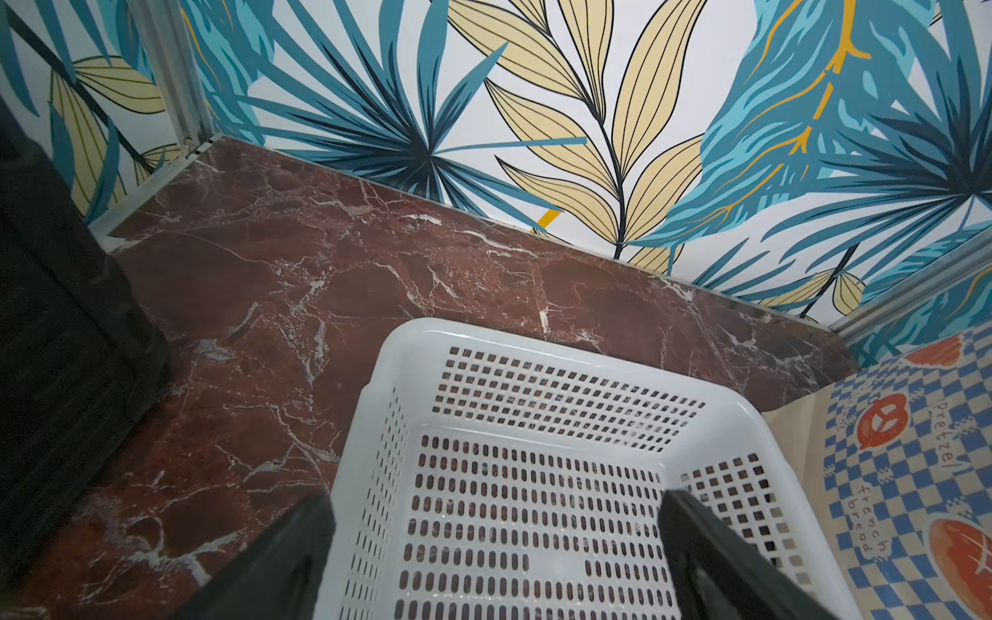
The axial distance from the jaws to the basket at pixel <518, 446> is 18 centimeters.
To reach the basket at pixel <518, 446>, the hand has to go right.
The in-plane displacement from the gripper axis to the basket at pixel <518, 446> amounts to 2 centimeters to the right and 17 centimeters down.
